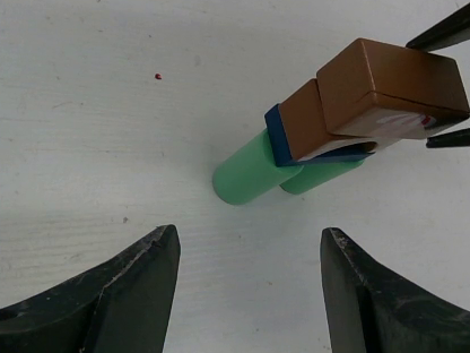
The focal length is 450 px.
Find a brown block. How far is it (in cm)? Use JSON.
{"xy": [383, 91], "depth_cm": 16.9}
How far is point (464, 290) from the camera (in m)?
0.364
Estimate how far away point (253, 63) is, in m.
0.319
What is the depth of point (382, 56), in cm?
17.4
